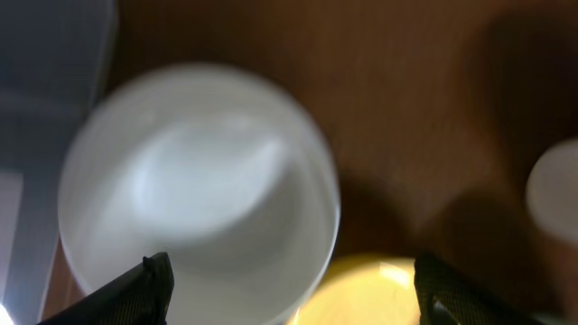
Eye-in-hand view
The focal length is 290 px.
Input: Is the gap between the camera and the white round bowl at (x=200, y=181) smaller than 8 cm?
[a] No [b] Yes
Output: [a]
